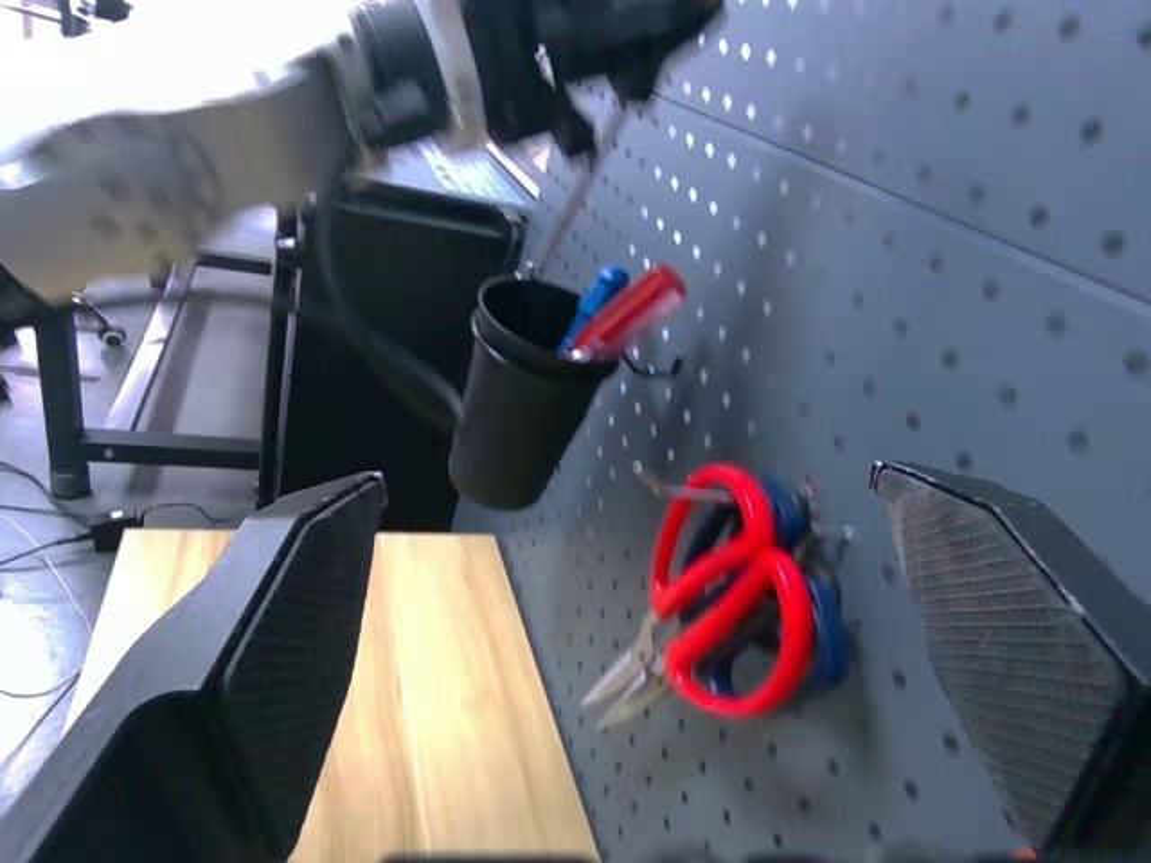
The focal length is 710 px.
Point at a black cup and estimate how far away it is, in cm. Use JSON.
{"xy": [529, 396], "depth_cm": 35.4}
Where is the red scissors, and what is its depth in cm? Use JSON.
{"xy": [768, 576], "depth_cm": 24.6}
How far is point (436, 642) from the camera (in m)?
0.515
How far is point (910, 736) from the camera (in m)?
0.224
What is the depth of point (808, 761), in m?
0.264
